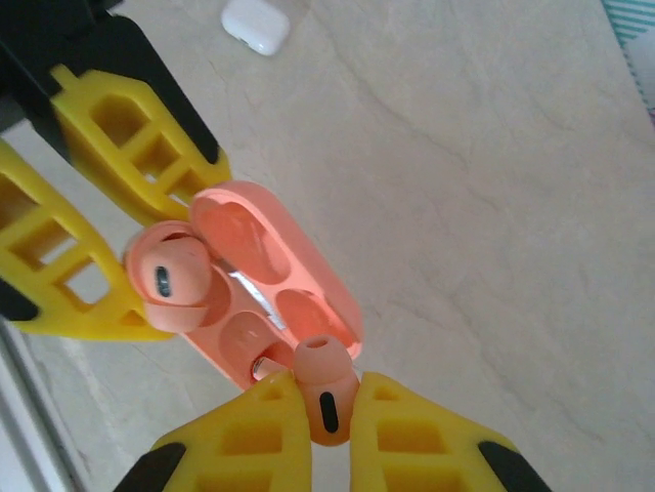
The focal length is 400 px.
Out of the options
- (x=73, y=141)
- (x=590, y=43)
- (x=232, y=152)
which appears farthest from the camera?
(x=590, y=43)

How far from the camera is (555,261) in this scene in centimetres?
44.2

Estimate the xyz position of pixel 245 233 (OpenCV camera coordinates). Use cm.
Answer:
(-1.9, -0.3, 9.7)

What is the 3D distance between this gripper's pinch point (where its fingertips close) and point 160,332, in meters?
0.05

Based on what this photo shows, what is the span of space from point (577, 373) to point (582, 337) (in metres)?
0.04

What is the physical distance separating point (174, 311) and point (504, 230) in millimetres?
411

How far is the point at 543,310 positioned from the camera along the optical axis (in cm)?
43.4

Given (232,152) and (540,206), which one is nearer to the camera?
(232,152)

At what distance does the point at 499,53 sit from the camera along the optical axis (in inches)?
17.61

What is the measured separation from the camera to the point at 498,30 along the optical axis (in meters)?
0.45

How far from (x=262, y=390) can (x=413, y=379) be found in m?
0.34

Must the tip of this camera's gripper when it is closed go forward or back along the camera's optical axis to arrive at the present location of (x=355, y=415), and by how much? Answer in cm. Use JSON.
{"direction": "back", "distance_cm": 2.2}

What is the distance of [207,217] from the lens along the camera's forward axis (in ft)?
0.31

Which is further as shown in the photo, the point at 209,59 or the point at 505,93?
the point at 505,93

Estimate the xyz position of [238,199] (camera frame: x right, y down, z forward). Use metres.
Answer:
(-0.019, -0.011, 0.091)

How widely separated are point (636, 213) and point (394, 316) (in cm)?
33.2

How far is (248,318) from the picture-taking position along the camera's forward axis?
0.368ft

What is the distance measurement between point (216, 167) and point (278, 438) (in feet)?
0.22

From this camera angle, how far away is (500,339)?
419mm

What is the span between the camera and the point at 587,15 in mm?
481

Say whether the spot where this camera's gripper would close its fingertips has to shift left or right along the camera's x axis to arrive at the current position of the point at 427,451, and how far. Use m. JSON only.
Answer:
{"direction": "right", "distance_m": 0.017}

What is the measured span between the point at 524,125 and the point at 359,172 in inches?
8.11

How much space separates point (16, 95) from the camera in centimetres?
9.6

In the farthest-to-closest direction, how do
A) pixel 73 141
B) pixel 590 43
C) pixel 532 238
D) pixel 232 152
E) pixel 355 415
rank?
1. pixel 590 43
2. pixel 532 238
3. pixel 232 152
4. pixel 73 141
5. pixel 355 415

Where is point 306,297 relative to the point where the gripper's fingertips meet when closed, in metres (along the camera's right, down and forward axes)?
(-0.006, -0.022, 0.008)

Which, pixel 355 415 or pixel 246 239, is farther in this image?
pixel 246 239

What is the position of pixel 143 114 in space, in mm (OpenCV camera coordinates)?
(-43, -32, 97)
